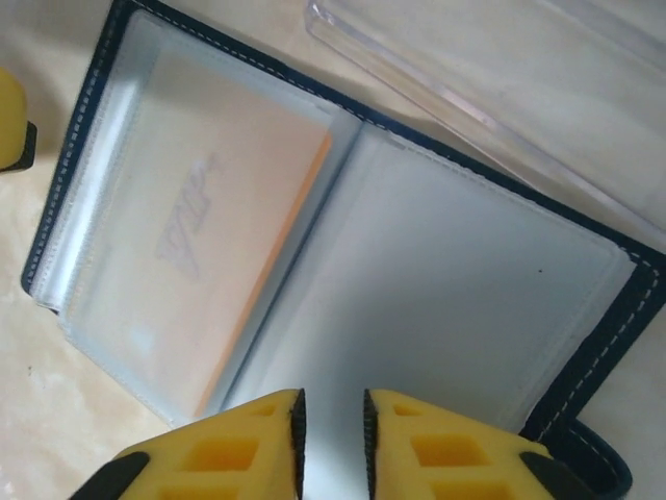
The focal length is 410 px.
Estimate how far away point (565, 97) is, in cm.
9.0
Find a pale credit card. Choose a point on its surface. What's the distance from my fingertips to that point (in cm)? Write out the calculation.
Where the fingertips would meet: at (335, 409), depth ~ 9.3 cm
Pale credit card: at (208, 229), depth ~ 11.6 cm
Forward = object depth - fingertip depth = 11.6 - 9.3 = 2.3 cm
Right of the fingertips ~ -3.6 cm
Down from the fingertips ~ -4.2 cm
Distance = sqrt(forward**2 + right**2 + down**2) = sqrt(2.3**2 + (-3.6)**2 + (-4.2)**2) = 6.0 cm
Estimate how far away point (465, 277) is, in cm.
10.0
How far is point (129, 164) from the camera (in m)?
0.12
